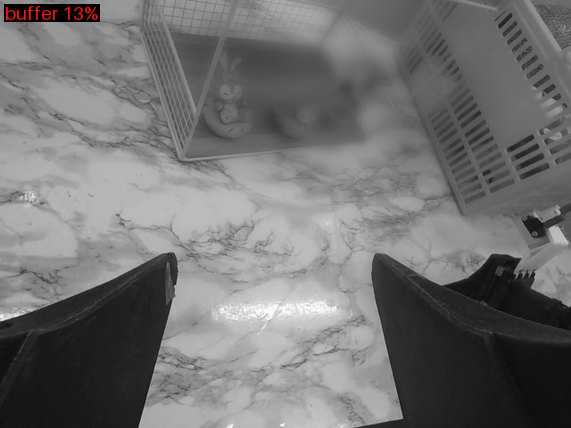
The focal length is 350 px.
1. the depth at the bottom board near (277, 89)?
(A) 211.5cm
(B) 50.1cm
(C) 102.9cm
(B) 50.1cm
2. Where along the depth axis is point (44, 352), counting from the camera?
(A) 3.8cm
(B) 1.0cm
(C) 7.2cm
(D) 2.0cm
(C) 7.2cm
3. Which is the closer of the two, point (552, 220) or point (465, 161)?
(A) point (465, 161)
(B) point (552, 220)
(B) point (552, 220)
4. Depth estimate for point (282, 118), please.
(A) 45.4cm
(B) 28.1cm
(A) 45.4cm
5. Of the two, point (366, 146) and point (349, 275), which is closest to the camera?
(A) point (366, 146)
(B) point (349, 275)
(B) point (349, 275)
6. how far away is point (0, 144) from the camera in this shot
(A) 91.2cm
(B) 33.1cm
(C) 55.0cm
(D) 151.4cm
(B) 33.1cm
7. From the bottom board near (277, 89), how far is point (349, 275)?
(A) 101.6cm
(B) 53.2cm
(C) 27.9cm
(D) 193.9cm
(C) 27.9cm
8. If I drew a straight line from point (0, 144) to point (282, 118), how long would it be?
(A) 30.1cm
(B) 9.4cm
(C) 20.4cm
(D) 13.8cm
(A) 30.1cm
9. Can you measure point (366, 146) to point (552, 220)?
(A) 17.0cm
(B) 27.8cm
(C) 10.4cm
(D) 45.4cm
(B) 27.8cm
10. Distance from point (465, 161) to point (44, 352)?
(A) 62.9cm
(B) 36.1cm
(A) 62.9cm
